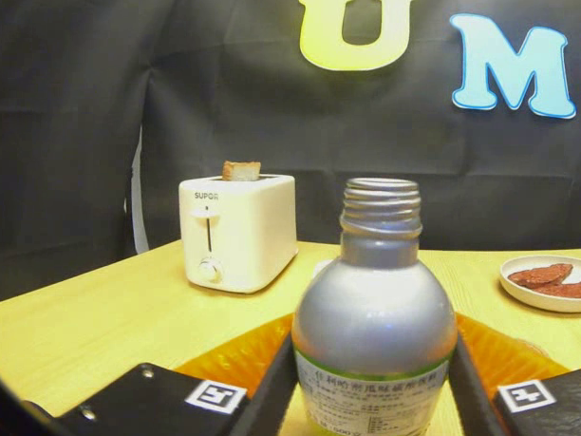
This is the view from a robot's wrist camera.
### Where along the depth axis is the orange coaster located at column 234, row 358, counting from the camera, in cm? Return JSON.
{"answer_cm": 11.3}

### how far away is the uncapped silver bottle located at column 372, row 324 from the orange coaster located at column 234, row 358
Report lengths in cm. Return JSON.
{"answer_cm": 5.9}

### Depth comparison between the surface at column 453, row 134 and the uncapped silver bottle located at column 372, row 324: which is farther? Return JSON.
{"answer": "surface at column 453, row 134"}

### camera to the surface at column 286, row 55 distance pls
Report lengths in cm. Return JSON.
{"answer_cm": 67.9}

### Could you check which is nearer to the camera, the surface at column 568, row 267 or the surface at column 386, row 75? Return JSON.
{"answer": "surface at column 568, row 267"}

